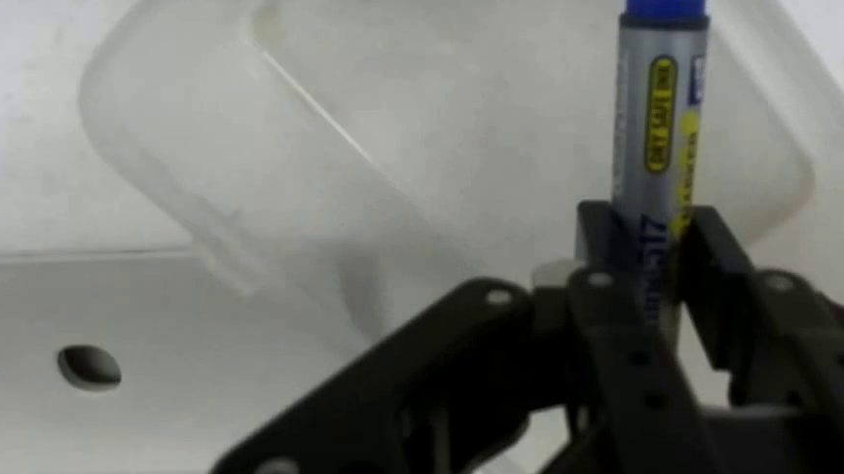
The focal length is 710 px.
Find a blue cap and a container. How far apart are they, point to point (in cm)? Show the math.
Blue cap: at (655, 4), depth ≈ 14.2 cm
Container: at (348, 85), depth ≈ 21.7 cm
Offset in the image plane ≈ 8.0 cm
Depth offset = 21.7 − 14.2 = 7.5 cm
Straight-line distance = √(offset in the image plane² + depth offset²) = √(8.0² + 7.5²) = 11.0 cm
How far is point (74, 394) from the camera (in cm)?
24.6
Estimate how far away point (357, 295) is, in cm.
24.6
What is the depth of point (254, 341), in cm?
23.6
